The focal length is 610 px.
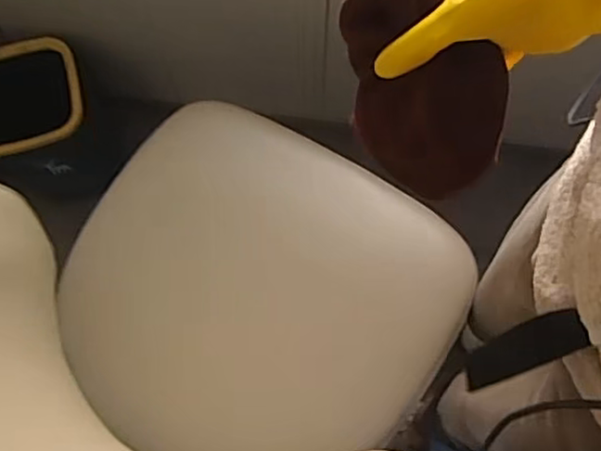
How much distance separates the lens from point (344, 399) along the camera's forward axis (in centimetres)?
66.5

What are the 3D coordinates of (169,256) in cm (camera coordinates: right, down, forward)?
(-14.4, 3.6, 67.7)

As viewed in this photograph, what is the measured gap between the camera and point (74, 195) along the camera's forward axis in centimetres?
132.3

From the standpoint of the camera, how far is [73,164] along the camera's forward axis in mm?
1254

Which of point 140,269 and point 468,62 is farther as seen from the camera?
point 140,269

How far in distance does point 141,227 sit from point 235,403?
21.7 cm

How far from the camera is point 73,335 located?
68.2 cm

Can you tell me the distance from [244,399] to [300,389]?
6.2 centimetres

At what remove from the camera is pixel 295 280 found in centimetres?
69.8

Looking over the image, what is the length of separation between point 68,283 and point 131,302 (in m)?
0.08

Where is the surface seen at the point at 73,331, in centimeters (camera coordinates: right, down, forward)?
(-25.3, 12.1, 68.2)

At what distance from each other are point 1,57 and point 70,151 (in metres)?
0.21

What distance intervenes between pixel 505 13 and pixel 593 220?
0.14 meters

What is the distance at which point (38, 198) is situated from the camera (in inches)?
50.19

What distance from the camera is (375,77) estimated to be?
0.43 m

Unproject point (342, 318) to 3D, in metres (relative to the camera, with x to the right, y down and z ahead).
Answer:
(0.049, 0.109, 0.699)

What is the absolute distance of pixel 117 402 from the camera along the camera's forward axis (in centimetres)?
65.5

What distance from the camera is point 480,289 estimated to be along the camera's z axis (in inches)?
29.35

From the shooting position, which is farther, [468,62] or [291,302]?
[291,302]

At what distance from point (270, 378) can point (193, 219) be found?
0.19 meters
